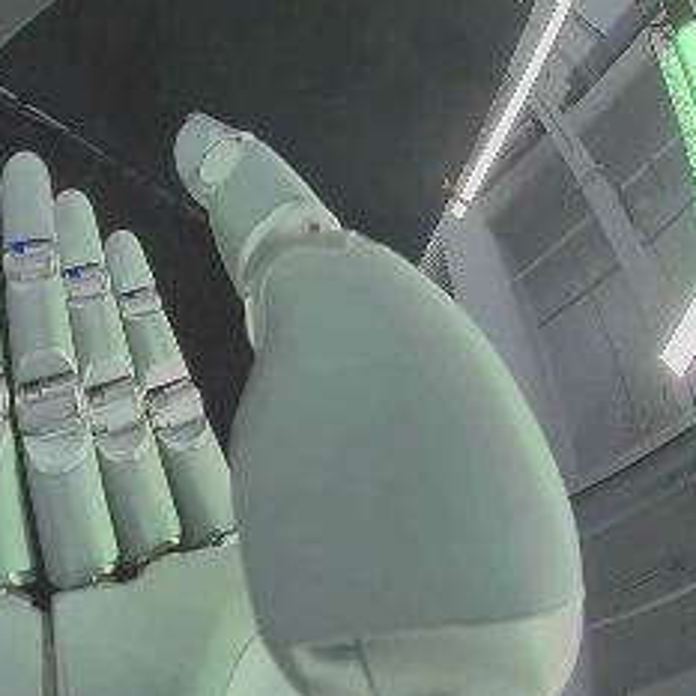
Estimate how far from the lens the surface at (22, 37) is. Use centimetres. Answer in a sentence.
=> The range from the camera to the surface at (22, 37) is 57.2 cm.
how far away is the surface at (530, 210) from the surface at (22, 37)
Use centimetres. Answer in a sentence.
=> Going straight from the surface at (22, 37) to the surface at (530, 210) covers 300.5 cm.
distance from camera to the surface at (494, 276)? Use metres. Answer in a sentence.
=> From the lens, the surface at (494, 276) is about 2.534 m away.
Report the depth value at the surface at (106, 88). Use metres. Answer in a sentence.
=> Along the camera's viewing axis, the surface at (106, 88) is 0.714 m out.
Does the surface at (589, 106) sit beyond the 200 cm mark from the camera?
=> yep
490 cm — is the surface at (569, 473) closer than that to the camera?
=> yep
